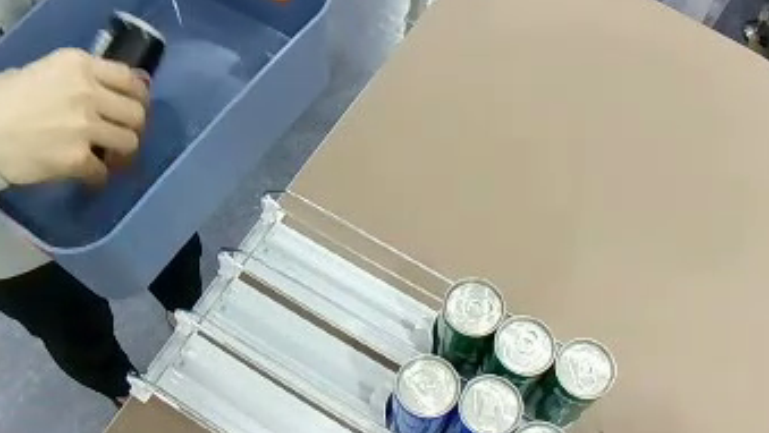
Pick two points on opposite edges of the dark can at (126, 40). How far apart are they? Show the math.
True size ≈ 4.5 cm
Edges: (105, 31), (162, 56)
Size in the image = sqrt((162 - 105)^2 + (56 - 31)^2) = 62 px
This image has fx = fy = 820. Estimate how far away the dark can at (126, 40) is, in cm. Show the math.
Depth = focal length * true size / size in the image = 820 * 4.5 / 62 = 59.5 cm
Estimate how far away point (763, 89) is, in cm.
94.5
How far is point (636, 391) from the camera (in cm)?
77.9
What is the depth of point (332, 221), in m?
0.854
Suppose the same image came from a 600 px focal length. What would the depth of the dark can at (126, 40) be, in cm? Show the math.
Depth = focal length * true size / size in the image = 600 * 4.5 / 62 = 43.5 cm
